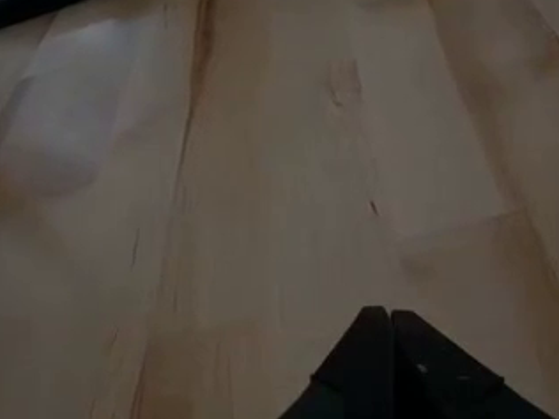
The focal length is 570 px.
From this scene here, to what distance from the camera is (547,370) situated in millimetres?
147

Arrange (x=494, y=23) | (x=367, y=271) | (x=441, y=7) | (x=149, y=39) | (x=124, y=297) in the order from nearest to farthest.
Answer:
(x=367, y=271) < (x=124, y=297) < (x=494, y=23) < (x=441, y=7) < (x=149, y=39)

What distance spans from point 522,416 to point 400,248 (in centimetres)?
13.5

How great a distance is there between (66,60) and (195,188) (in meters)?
0.213

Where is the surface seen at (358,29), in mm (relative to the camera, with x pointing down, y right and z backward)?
(-99, 44, -318)

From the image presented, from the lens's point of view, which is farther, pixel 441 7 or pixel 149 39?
pixel 149 39

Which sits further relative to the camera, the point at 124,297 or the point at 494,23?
the point at 494,23

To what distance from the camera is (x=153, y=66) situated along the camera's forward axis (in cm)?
37.0

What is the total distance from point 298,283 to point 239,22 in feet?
0.746

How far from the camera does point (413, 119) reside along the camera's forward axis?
0.802ft

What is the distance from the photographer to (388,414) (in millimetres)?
65

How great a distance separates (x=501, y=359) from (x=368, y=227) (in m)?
0.072

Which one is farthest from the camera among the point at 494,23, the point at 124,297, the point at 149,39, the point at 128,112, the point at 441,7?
the point at 149,39

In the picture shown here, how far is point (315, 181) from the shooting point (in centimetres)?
23.8

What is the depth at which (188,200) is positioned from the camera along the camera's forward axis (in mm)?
258

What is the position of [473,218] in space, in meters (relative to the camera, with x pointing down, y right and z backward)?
(0.003, 0.068, -0.194)

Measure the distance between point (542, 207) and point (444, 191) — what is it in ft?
0.117

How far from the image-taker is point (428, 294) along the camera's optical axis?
0.178 m

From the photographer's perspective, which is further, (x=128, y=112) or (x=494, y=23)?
(x=128, y=112)

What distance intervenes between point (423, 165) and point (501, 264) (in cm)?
5.9

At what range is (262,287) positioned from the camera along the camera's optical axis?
206 millimetres

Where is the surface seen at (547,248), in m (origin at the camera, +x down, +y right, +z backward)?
(0.012, 0.086, -0.175)

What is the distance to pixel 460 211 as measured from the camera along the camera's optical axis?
0.198 metres
